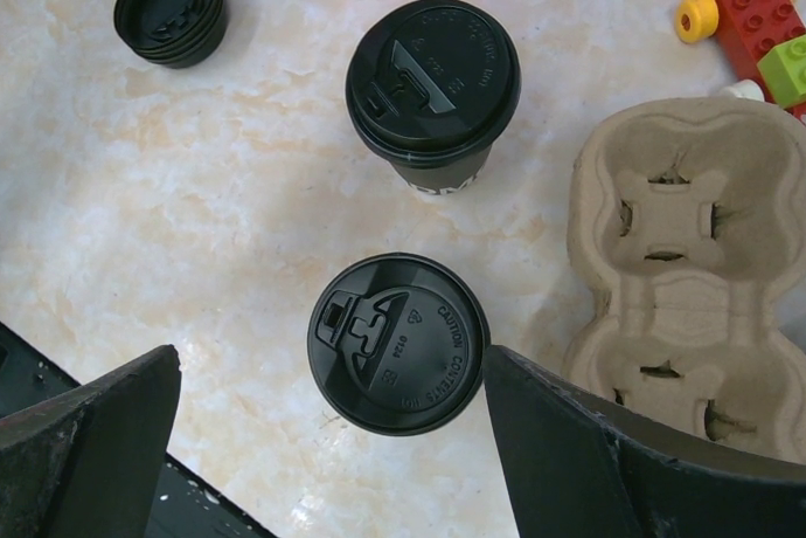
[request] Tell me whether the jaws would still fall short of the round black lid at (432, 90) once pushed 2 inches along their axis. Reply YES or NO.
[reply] YES
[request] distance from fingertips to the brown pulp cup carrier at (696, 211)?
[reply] About 10.0 inches from the brown pulp cup carrier.
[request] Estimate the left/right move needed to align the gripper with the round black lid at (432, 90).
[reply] Probably 1.9 inches to the right.
